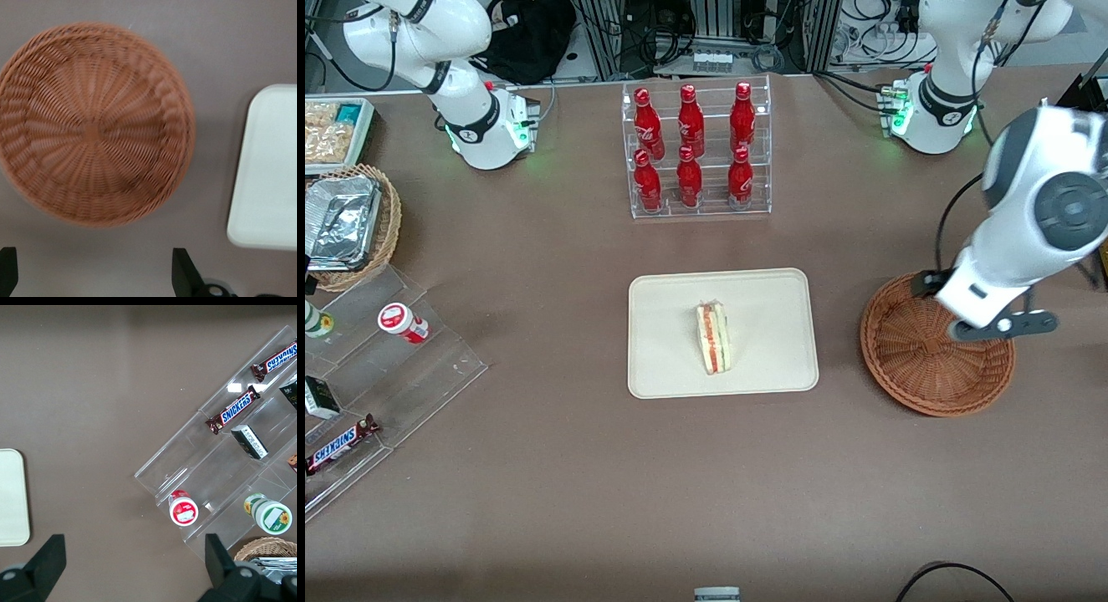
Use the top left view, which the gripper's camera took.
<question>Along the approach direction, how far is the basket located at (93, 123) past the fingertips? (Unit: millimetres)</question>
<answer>Approx. 260 millimetres</answer>
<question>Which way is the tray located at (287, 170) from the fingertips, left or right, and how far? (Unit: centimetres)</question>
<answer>28.4 centimetres right</answer>
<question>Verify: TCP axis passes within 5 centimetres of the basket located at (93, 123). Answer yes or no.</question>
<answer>No</answer>
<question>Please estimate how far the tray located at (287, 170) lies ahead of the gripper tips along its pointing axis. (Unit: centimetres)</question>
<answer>Approx. 25.1 centimetres</answer>
